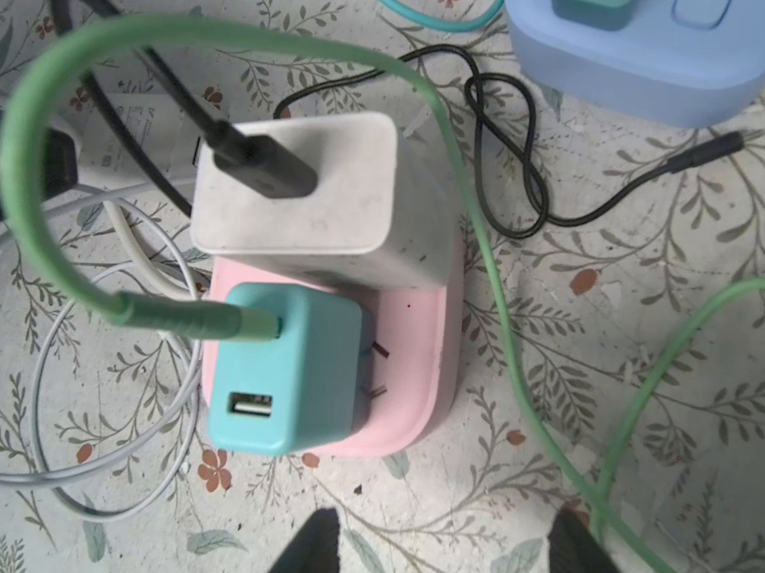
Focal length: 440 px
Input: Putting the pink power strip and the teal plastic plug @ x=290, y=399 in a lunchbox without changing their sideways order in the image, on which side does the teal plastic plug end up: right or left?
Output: left
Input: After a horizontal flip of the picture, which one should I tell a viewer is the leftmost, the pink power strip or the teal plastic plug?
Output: the pink power strip
